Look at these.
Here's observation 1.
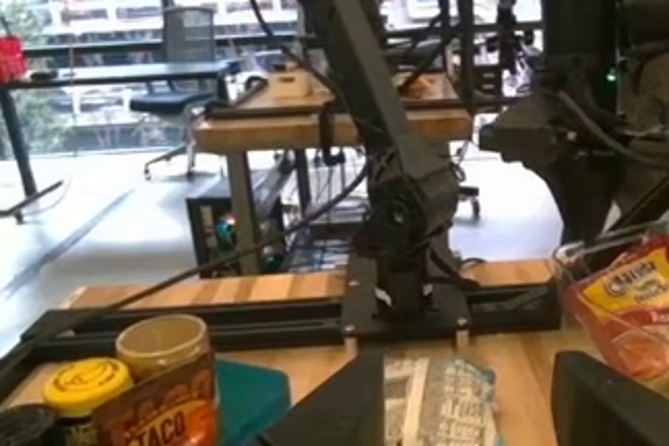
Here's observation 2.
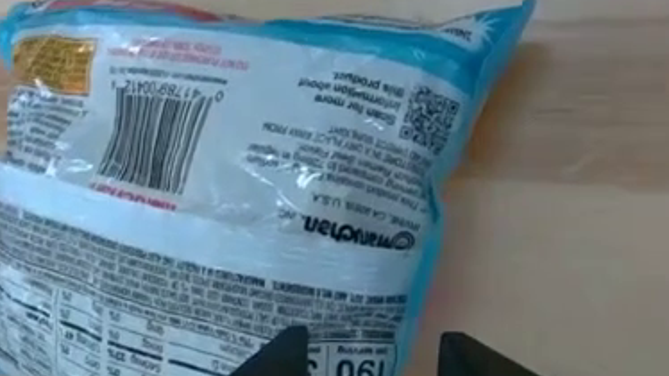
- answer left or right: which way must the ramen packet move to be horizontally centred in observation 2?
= right
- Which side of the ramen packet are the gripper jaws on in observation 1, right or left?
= left
